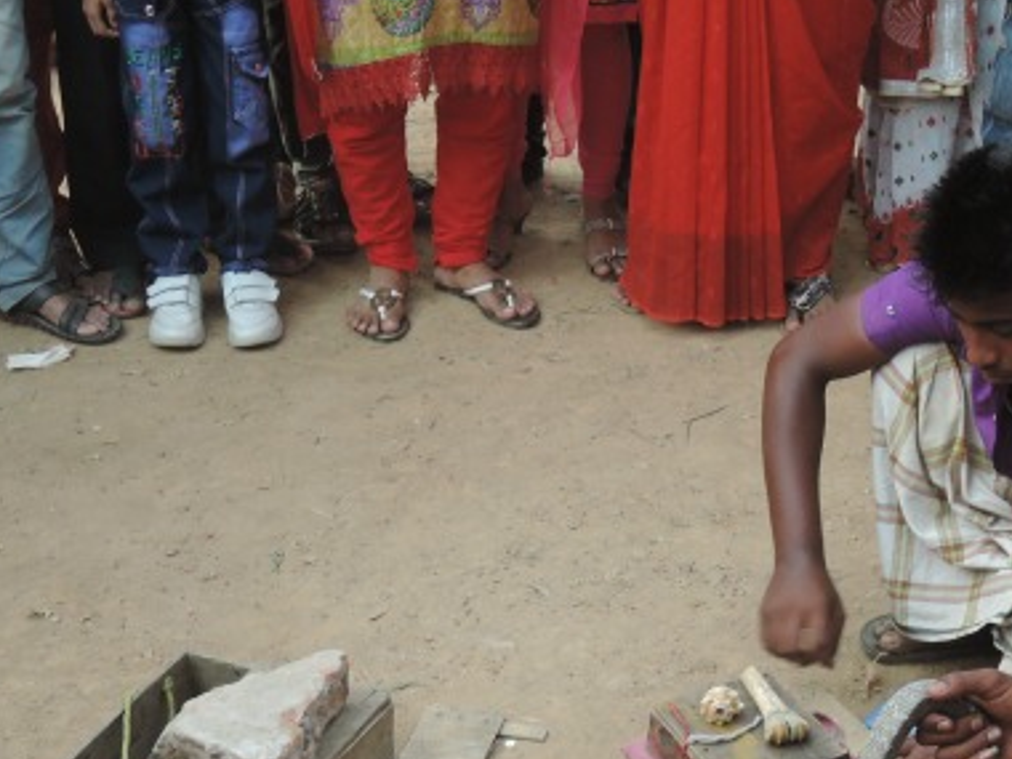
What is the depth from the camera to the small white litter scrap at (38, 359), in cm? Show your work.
Edges: (4, 366), (72, 352)
Actual size across the view ~ 20.0 cm
Size in the image = sqrt((72 - 4)**2 + (366 - 352)**2) = 69 px
Focal length ~ 1840 px
Depth = focal length * actual size / size in the image = 1840 * 20.0 / 69 = 533.3 cm
